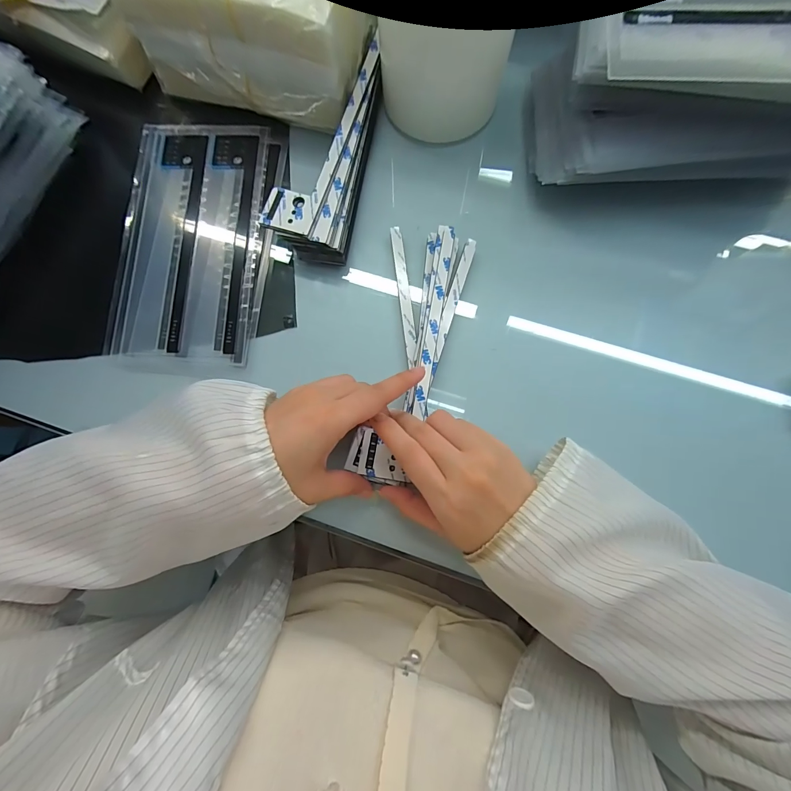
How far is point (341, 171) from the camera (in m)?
0.308
